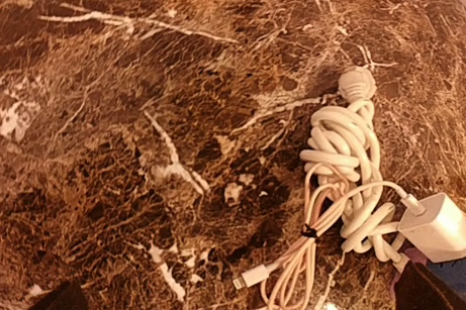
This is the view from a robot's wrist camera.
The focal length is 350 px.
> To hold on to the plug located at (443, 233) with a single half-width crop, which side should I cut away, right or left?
left
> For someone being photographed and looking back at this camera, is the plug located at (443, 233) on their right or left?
left
